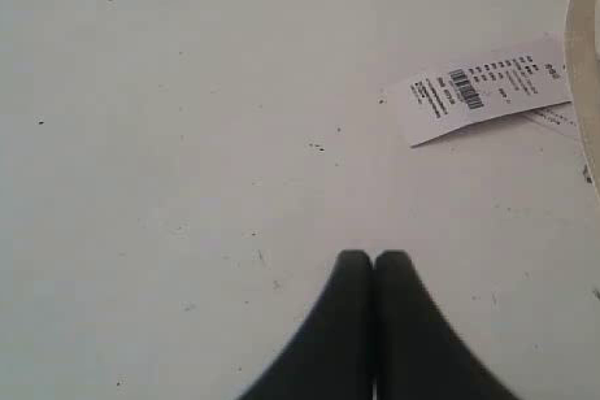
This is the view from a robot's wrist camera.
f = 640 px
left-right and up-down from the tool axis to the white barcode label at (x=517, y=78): Right 3 inches and down 1 inch
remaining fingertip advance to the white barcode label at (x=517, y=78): 10 inches
